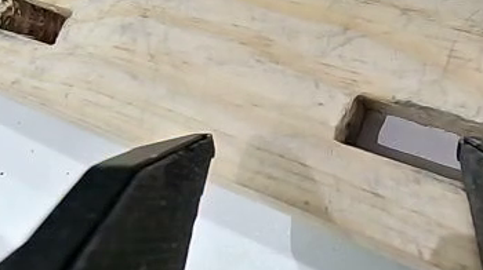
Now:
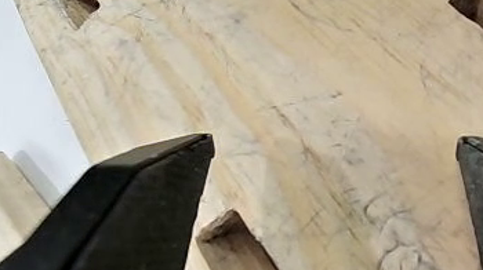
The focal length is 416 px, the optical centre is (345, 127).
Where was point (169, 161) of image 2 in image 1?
on the gripper
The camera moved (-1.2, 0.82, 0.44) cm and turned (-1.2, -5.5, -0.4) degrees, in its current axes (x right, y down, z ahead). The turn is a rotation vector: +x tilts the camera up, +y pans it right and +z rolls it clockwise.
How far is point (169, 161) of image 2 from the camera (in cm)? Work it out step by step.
Match in image 1: it moves with the camera, so can't triangulate
Depth ≈ 7.9 cm
